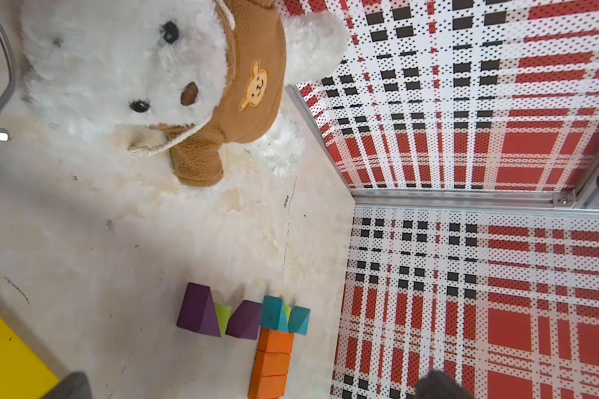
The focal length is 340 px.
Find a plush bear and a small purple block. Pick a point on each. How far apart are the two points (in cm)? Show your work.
Plush bear: pixel (163, 45), depth ≈ 19.5 cm
Small purple block: pixel (246, 318), depth ≈ 41.2 cm
Gap across the image ≈ 22.4 cm
Depth gap = 41.2 − 19.5 = 21.7 cm
Straight-line distance = √(gap across the image² + depth gap²) = √(22.4² + 21.7²) = 31.2 cm
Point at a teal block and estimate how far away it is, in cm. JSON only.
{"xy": [273, 306], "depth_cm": 47.1}
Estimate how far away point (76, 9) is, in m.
0.168
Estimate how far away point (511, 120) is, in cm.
55.1
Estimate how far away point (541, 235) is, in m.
0.714
